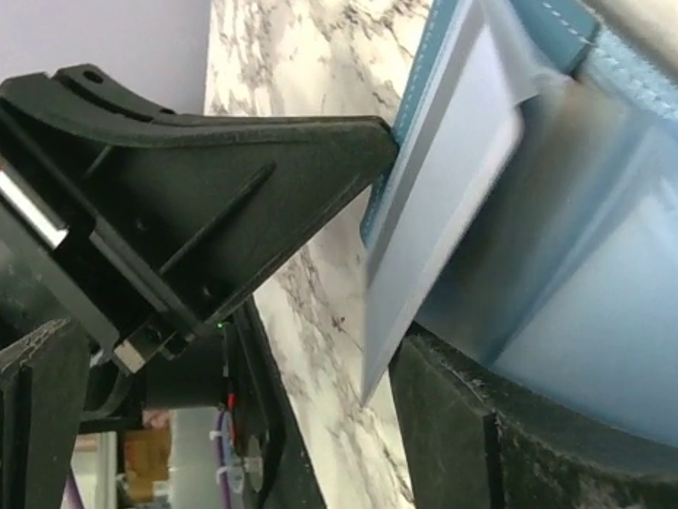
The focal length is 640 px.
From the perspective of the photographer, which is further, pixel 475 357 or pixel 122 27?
pixel 122 27

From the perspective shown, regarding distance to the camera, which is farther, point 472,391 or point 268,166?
point 268,166

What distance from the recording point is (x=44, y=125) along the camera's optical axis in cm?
18.9

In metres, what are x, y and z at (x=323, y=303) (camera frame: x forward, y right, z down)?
(0.261, -0.007, 0.020)

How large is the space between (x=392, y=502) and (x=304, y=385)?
93 millimetres

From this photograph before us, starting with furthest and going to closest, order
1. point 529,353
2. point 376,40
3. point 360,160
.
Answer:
point 376,40
point 360,160
point 529,353

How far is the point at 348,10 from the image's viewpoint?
9.03 inches

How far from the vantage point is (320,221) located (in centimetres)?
19.0

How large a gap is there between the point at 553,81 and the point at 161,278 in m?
0.123

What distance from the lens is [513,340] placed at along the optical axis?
0.130m

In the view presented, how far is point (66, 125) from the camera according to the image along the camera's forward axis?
0.182 meters

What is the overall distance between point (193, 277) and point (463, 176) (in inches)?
4.06

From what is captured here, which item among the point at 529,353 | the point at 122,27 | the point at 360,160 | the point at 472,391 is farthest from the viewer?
the point at 122,27

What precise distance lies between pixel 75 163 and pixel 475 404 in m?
0.148

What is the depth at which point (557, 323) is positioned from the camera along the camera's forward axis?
0.393 ft

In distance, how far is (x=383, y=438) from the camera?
21.0cm

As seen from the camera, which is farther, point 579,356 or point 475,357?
point 475,357

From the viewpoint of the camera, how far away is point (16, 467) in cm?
10.0

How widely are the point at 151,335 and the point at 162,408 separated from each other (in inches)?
8.52

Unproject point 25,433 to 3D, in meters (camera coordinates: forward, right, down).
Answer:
(0.104, -0.055, 0.031)

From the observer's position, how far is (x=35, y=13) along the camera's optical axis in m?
0.525

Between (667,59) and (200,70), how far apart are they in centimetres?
54.4

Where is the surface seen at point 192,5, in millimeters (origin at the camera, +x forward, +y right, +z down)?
(563, -134, -227)
